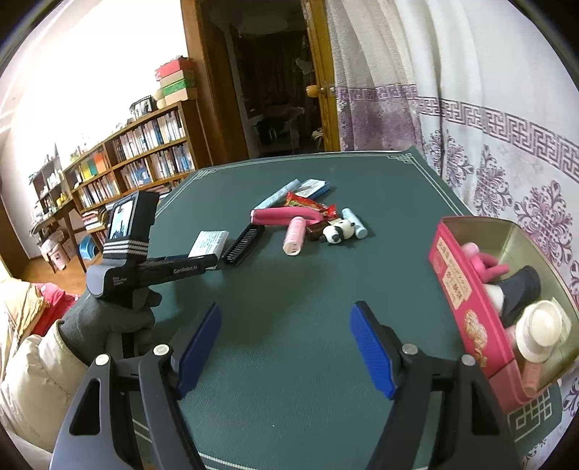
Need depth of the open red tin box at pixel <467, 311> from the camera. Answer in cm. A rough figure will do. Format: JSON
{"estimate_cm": 16}
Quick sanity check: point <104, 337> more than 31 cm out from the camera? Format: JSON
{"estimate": false}
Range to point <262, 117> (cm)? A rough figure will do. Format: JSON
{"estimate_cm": 306}
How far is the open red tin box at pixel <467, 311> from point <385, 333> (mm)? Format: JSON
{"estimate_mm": 167}
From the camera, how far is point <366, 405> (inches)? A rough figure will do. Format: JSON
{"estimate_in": 6}
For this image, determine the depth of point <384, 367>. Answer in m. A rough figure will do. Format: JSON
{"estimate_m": 0.07}
